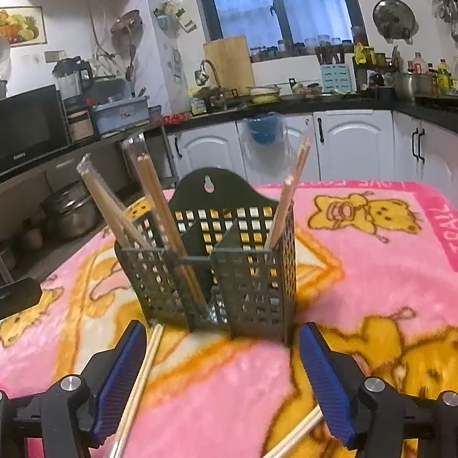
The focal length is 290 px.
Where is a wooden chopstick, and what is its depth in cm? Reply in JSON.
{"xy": [280, 450], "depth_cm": 17.2}
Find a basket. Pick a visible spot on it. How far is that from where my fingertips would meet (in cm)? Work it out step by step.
Where the fingertips would meet: at (224, 334), depth ≈ 12.9 cm
Basket: at (223, 220), depth ≈ 30.5 cm
Ahead = object depth - fingertip depth = 30.5 - 12.9 = 17.6 cm
Right of the fingertips ≈ 0.1 cm
Down from the fingertips ≈ -7.5 cm
Distance = sqrt(ahead^2 + right^2 + down^2) = sqrt(17.6^2 + 0.1^2 + (-7.5)^2) = 19.1 cm
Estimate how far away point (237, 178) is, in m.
0.277
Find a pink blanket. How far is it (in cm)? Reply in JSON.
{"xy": [399, 284], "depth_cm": 29.6}
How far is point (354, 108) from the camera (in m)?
1.138
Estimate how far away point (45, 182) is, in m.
1.216
